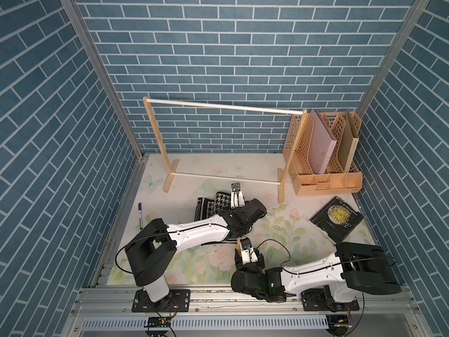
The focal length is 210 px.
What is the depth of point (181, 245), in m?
0.473
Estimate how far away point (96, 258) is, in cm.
87.6
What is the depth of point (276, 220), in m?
0.966
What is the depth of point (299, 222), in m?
0.963
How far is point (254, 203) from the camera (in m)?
0.645
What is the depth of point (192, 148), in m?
1.252
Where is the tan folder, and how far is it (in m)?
(350, 138), 0.901 m
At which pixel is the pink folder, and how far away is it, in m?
(323, 142), 0.890 m
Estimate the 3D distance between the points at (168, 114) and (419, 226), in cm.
115.1
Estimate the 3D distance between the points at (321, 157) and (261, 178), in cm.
32.8
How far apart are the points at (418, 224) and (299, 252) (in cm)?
42.6
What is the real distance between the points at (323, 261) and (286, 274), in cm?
11.9
